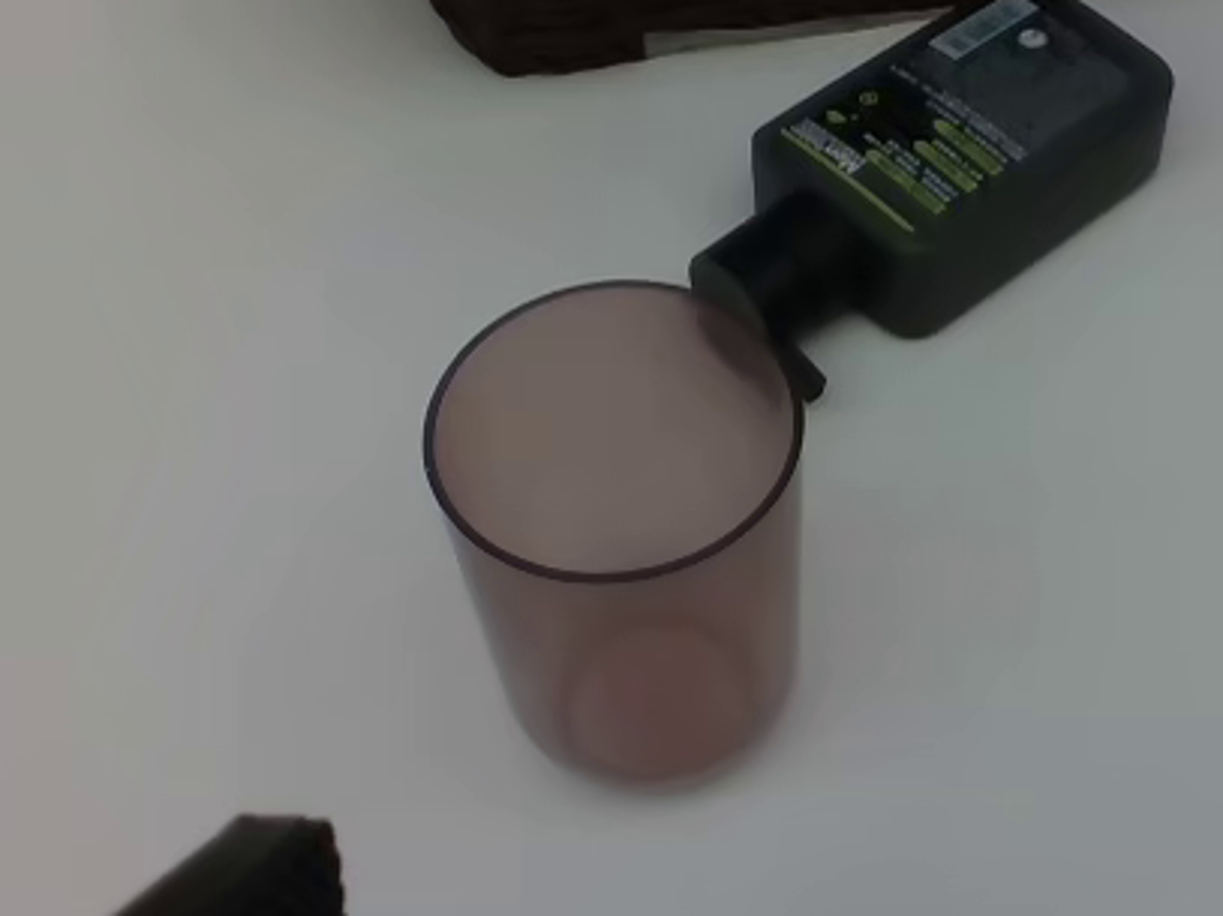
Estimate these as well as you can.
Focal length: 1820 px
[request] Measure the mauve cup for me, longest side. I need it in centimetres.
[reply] Approx. 10.8 centimetres
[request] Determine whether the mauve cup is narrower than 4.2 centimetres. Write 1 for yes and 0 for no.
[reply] 0
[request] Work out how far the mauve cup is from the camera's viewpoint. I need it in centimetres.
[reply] Approx. 38.8 centimetres
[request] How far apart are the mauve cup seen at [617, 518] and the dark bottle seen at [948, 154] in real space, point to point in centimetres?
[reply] Approx. 13.4 centimetres
